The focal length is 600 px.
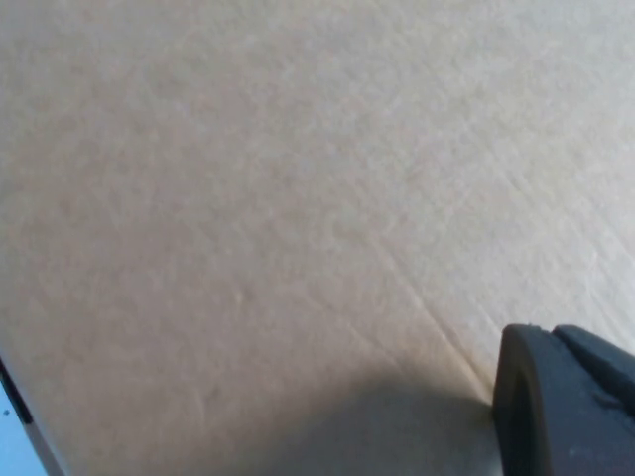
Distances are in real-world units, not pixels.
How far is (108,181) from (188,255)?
2.5cm

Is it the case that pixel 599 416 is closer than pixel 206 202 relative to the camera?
Yes

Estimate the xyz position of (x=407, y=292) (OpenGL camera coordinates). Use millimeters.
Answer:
(20, -11, -138)

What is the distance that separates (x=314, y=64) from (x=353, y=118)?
18 mm

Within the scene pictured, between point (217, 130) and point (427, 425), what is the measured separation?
8.4cm

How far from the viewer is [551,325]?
139 mm

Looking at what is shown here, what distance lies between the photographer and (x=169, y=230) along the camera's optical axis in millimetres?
137

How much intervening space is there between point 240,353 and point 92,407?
0.101ft

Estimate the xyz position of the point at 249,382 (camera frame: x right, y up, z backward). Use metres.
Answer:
(-0.015, -0.030, -0.128)

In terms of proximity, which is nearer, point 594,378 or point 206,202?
point 594,378

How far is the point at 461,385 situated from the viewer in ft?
0.435

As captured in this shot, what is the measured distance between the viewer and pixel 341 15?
163 millimetres

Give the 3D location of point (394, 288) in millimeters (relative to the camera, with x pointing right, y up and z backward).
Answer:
(17, -10, -138)

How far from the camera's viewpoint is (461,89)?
159 millimetres

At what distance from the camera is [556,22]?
170 mm

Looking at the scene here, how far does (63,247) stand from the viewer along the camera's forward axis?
133 millimetres

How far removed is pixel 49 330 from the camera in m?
0.126

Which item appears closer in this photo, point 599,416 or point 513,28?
point 599,416

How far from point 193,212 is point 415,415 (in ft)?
0.219

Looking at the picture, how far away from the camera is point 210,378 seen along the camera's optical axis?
12.7 centimetres

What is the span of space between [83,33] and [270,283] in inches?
3.13
